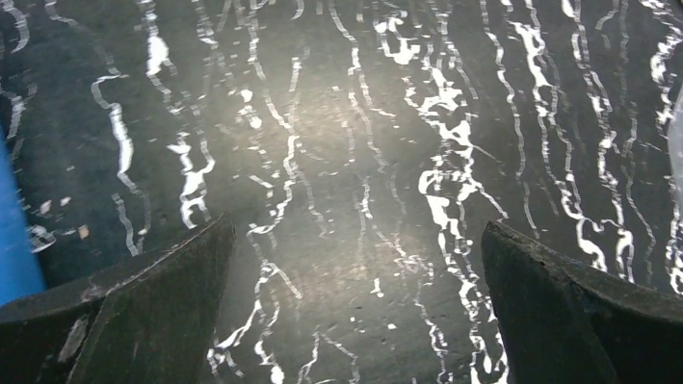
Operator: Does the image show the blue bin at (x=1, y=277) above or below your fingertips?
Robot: below
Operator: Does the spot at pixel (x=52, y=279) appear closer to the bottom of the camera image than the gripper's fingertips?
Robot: yes
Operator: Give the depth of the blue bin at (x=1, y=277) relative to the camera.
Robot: 20.4 cm
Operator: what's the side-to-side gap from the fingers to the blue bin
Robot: left 17.7 cm
